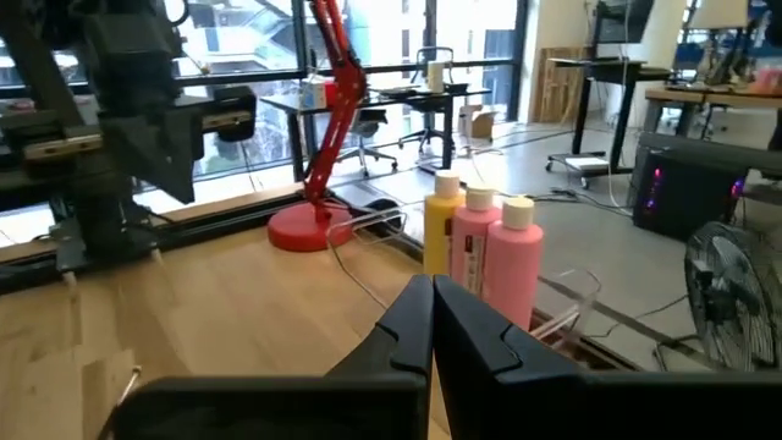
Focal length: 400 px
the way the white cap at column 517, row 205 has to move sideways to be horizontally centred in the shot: left.
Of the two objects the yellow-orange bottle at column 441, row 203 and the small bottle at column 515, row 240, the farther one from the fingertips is the yellow-orange bottle.
